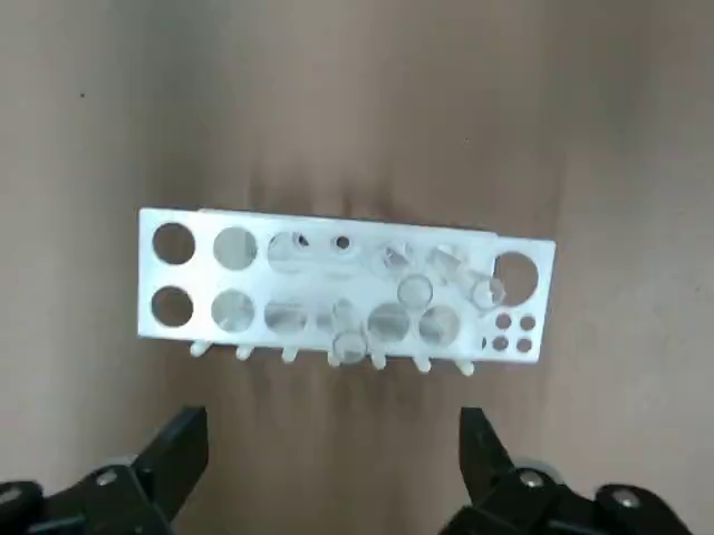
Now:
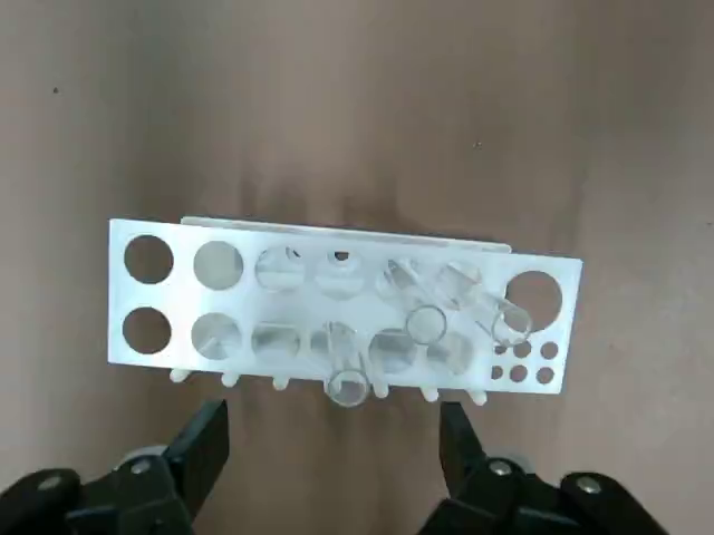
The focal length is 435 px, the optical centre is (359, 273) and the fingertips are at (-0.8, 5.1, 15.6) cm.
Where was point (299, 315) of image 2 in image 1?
[306, 294]
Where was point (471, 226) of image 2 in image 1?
[461, 217]
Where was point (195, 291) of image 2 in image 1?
[215, 271]
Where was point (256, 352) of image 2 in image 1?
[268, 326]
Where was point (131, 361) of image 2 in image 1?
[158, 334]
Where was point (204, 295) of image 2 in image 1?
[222, 275]
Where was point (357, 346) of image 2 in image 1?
[357, 316]
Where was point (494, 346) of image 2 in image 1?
[479, 317]
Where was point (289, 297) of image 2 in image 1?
[297, 276]
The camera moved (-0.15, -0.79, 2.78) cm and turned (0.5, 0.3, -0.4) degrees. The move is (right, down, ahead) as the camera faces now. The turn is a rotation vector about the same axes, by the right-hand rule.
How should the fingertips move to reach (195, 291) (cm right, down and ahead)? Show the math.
Same point in image 1: (215, 271)
Lens distortion: small
Without the rotation = (215, 271) rotated by (-0.5, -0.3, 0.4) degrees = (212, 274)
Parallax in x = 212 − 195 = 17 px
Pixels from centre = 212 − 359 = -147 px
Depth = (focal length × move right − pixels from centre × move ahead) / parallax = (435 × (-0.15) − (-147) × 2.78) / 17 = (-65.25 − (-408.66)) / 17 = 343.41 / 17 = 20.2 cm
Right of the camera = (x − centre x) × depth / focal length = (195 − 359) × 20.2 / 435 = -7.6 cm
Down from the camera = (y − centre y) × depth / focal length = (291 − 273) × 20.2 / 435 = 0.8 cm
From the fingertips = (right, down, depth) − fingertips = (-7.6, 0.8, 20.2) − (-0.8, 5.1, 15.6) = (-6.8, -4.3, 4.6) cm
Is that point where the fingertips would close? no
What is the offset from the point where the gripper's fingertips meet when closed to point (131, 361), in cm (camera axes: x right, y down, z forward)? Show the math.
Same point in image 1: (158, 334)
Lens distortion: small
Without the rotation = (158, 334) rotated by (-0.5, -0.3, 0.4) degrees = (155, 337)
Parallax in x = 155 − 131 = 24 px
Pixels from centre = 155 − 359 = -204 px
Depth = (focal length × move right − pixels from centre × move ahead) / parallax = (435 × (-0.15) − (-204) × 2.78) / 24 = (-65.25 − (-567.12)) / 24 = 501.87 / 24 = 20.9 cm
Right of the camera ≈ -11.1 cm
Down from the camera ≈ 4.3 cm
From the fingertips = (right, down, depth) − fingertips = (-11.1, 4.3, 20.9) − (-0.8, 5.1, 15.6) = (-10.3, -0.8, 5.3) cm
Is that point where the fingertips would close? no
